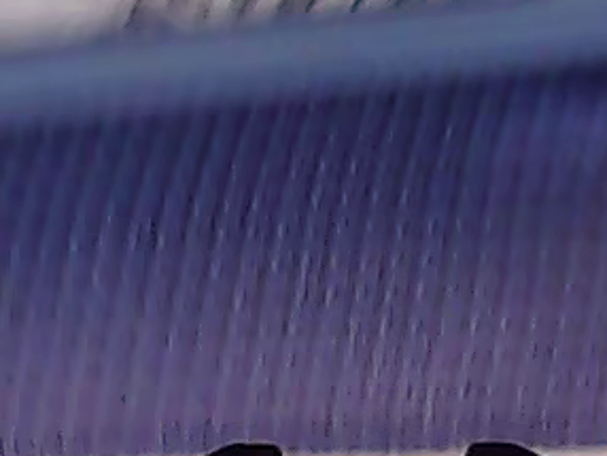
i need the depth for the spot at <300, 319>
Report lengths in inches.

14.6

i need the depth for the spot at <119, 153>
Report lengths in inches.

14.7

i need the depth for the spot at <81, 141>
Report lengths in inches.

14.7

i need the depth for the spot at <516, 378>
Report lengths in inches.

14.7

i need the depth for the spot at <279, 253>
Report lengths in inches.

14.7

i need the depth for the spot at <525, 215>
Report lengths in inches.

14.7

